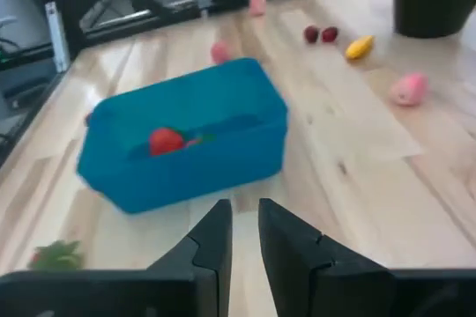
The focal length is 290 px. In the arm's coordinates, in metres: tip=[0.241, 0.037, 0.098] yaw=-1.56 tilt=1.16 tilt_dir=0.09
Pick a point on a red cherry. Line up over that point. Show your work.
Red cherry: at (311, 30)
Where the gripper would land: (268, 311)
Gap right in the image: about 0.117 m
Gap up in the image: about 0.385 m
Image right, in the arm's axes = (cos(yaw), sin(yaw)) = (cos(-1.56), sin(-1.56)) = (0.011, -1.000)
Image up, in the arm's axes = (-sin(yaw), cos(yaw)) = (1.000, 0.011)
Move = gap right * image right + gap up * image up = 0.117 * (0.011, -1.000) + 0.385 * (1.000, 0.011) = (0.386, -0.113) m
Target = tip + move = (0.241, 0.037) + (0.386, -0.113) = (0.627, -0.076) m
Length of the move = sqrt(0.386^2 + (-0.113)^2) = 0.402 m
Lined up before the move (within 0.02 m)? 0.402 >= 0.02, so no
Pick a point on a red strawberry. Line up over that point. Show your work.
Red strawberry: at (167, 140)
Where the gripper would land: (268, 311)
Gap right in the image: about -0.082 m
Gap up in the image: about 0.163 m
Image right, in the arm's axes = (cos(yaw), sin(yaw)) = (cos(-1.56), sin(-1.56)) = (0.011, -1.000)
Image up, in the arm's axes = (-sin(yaw), cos(yaw)) = (1.000, 0.011)
Move = gap right * image right + gap up * image up = -0.082 * (0.011, -1.000) + 0.163 * (1.000, 0.011) = (0.162, 0.084) m
Target = tip + move = (0.241, 0.037) + (0.162, 0.084) = (0.403, 0.121) m
Length of the move = sqrt(0.162^2 + 0.084^2) = 0.182 m
Lined up before the move (within 0.02 m)? 0.182 >= 0.02, so no
